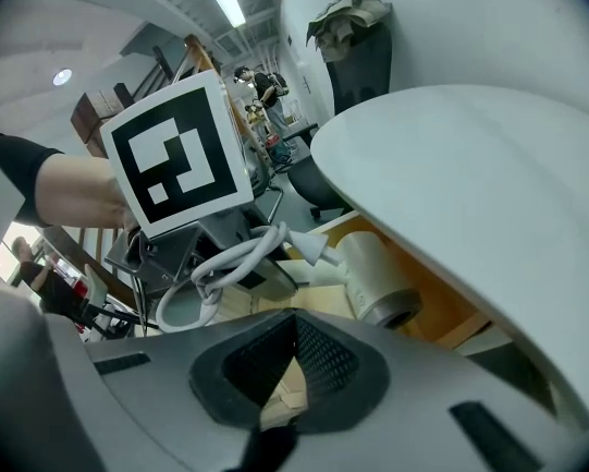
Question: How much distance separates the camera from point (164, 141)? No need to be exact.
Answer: 3 inches.

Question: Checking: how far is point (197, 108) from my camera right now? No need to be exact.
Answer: 3 inches.

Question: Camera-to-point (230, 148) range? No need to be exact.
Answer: 3 inches.

